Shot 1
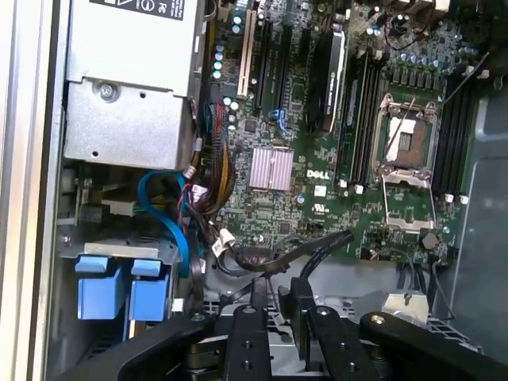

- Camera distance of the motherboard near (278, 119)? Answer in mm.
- Approx. 325 mm.
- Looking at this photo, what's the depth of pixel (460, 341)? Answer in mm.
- Approx. 323 mm.
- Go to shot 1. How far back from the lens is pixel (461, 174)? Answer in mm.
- Approx. 373 mm.
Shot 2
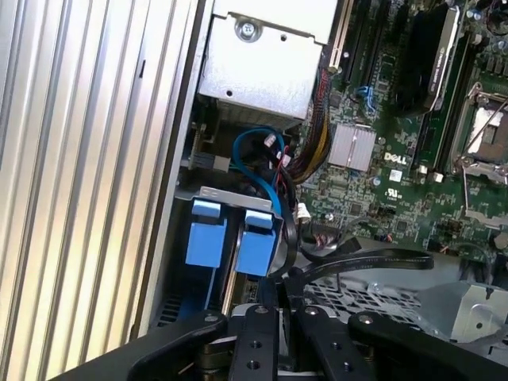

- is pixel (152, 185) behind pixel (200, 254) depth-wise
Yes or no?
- Yes.
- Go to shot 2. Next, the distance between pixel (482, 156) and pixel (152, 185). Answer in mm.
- Approx. 363 mm.
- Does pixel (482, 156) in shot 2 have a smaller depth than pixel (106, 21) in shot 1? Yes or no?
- No.
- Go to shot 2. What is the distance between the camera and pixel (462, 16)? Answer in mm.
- Approx. 253 mm.
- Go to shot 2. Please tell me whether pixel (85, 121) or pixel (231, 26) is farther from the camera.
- Pixel (85, 121).
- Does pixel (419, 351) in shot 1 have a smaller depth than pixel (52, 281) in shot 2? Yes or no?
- Yes.
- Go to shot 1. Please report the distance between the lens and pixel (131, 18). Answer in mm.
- Approx. 172 mm.
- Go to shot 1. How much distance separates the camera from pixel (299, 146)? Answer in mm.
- Approx. 341 mm.
